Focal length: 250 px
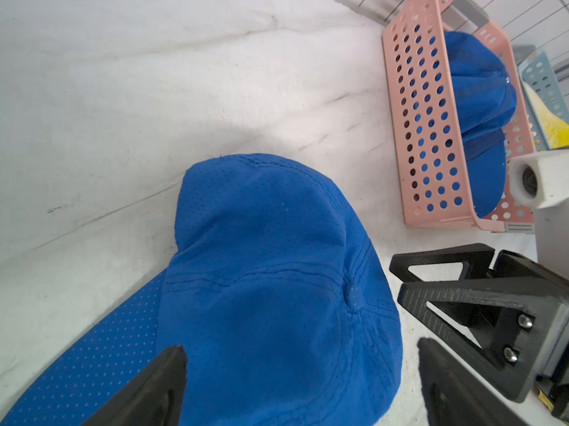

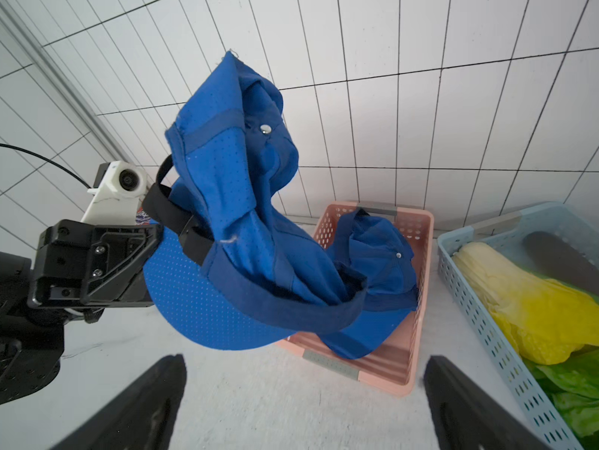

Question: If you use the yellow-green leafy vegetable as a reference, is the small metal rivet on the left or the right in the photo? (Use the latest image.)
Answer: left

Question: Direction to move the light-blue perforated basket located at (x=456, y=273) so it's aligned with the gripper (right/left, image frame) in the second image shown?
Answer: left

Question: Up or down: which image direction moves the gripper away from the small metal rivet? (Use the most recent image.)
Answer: down

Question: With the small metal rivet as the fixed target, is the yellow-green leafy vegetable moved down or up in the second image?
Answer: up

